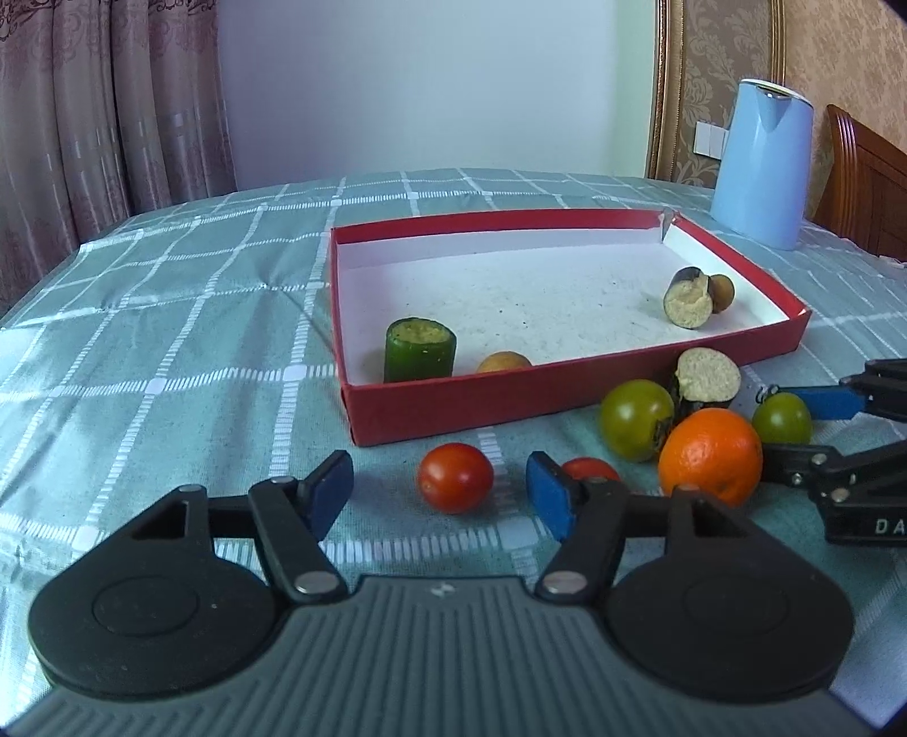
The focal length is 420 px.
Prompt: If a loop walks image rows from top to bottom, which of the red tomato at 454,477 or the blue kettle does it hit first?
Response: the blue kettle

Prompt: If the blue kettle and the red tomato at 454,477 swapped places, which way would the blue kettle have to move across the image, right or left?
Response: left

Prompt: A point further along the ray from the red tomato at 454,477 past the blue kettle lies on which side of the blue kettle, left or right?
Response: right

